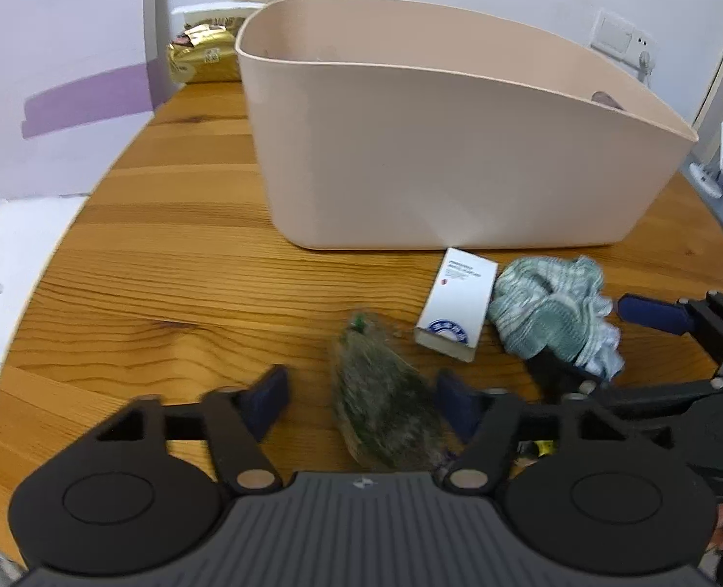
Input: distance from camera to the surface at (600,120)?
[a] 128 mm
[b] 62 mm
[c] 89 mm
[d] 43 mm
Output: [a]
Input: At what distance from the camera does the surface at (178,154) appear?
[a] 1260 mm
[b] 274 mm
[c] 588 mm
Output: [b]
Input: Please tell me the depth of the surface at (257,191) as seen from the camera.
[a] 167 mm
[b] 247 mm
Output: [b]
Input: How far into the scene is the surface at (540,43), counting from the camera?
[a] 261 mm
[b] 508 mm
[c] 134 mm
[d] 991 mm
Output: [a]
